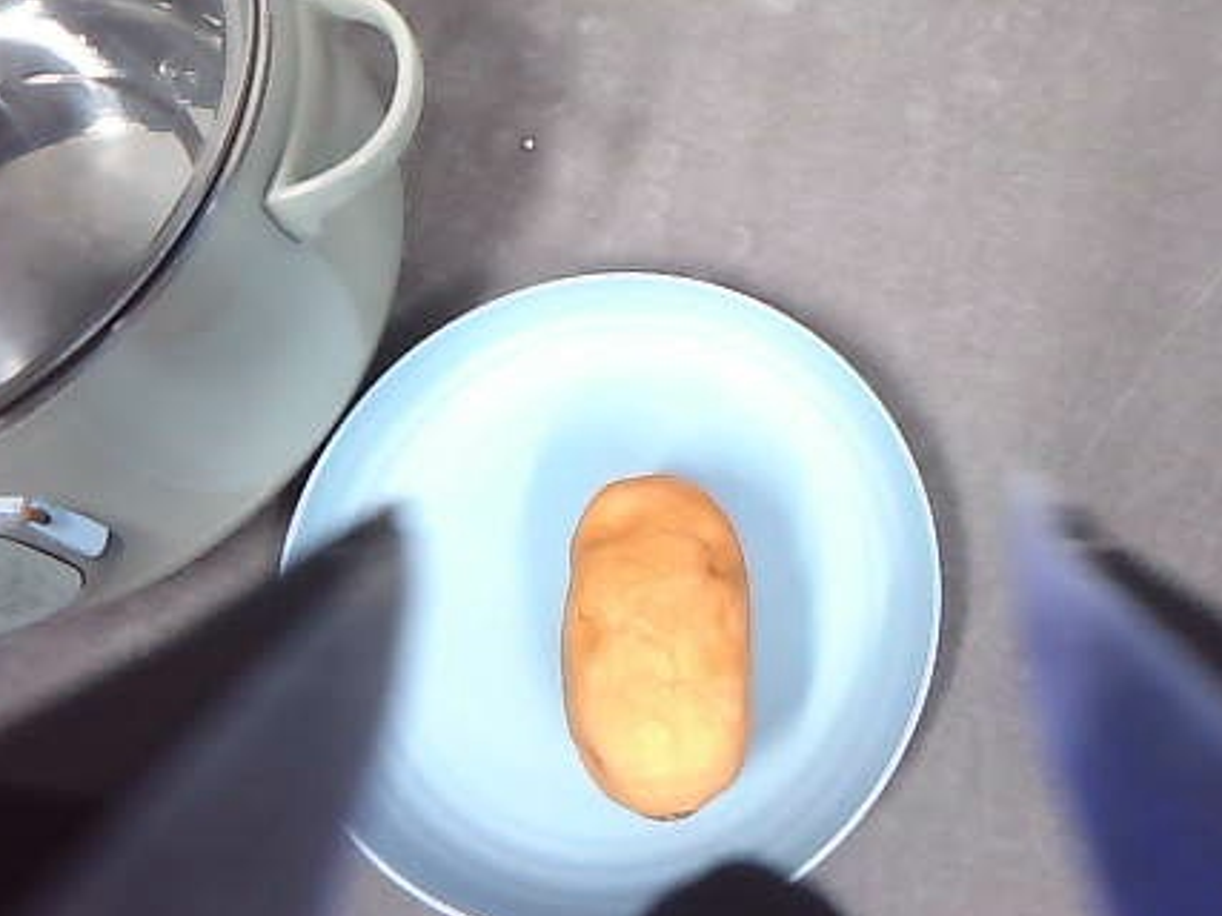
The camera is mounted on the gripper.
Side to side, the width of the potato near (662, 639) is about 52 millimeters.
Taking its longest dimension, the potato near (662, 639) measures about 93 millimeters.
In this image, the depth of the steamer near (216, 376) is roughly 343 millimeters.
